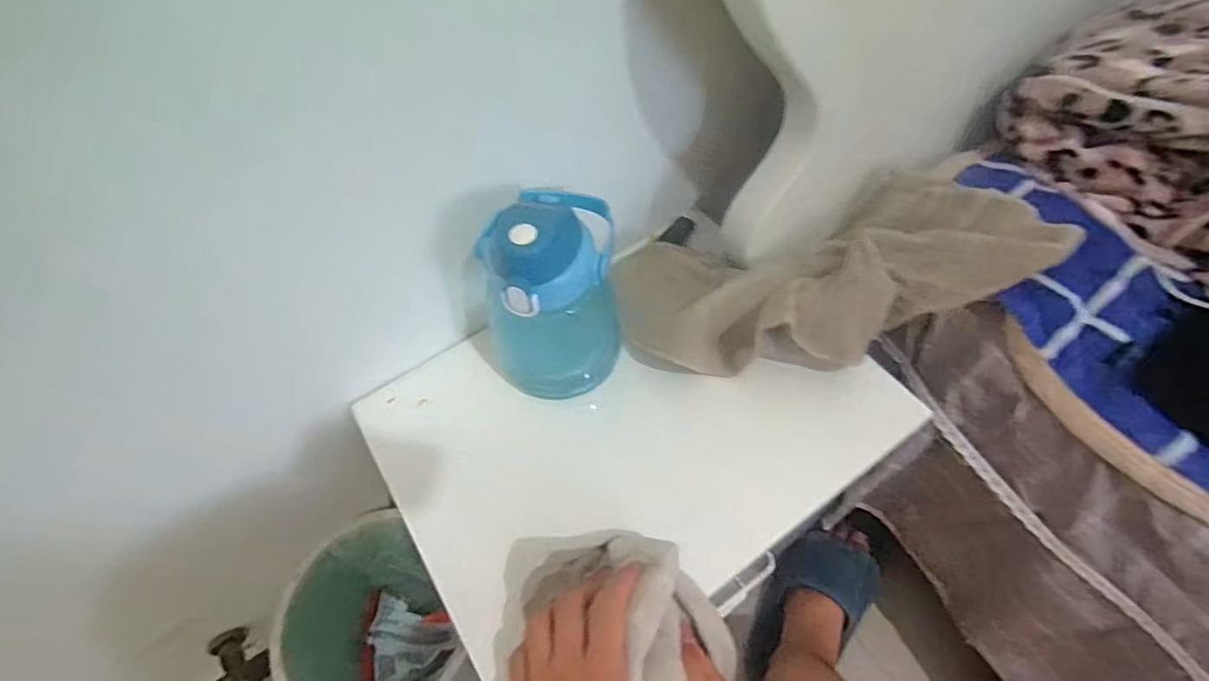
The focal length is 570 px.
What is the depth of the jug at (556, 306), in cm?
50.6
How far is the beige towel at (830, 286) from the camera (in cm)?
55.5
